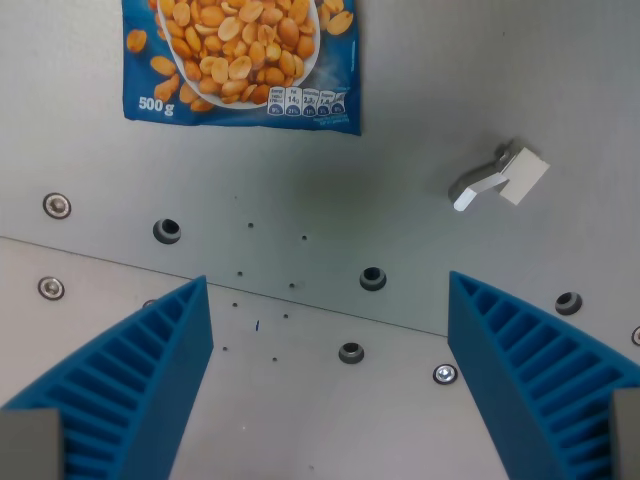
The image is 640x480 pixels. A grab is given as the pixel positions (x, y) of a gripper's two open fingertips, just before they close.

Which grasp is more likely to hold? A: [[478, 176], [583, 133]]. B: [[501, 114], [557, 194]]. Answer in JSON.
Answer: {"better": "B", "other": "finger_hits_object"}

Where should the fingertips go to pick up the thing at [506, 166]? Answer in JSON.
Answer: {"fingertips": [[473, 152], [518, 211]]}

